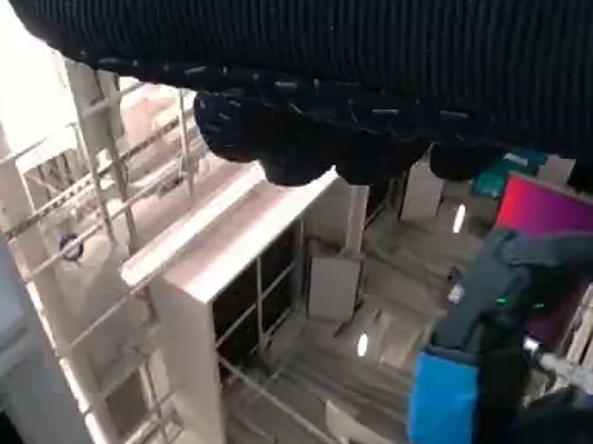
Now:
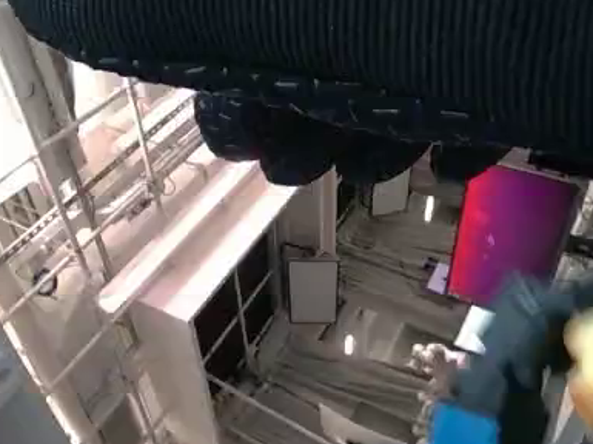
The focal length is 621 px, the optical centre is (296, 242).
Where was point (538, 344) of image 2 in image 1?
moved
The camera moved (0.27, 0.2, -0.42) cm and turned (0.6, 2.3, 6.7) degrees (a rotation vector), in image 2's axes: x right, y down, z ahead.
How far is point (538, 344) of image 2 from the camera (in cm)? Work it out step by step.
Same point in image 1: it moved, so can't triangulate
Depth by eye ≈ 26.4 cm
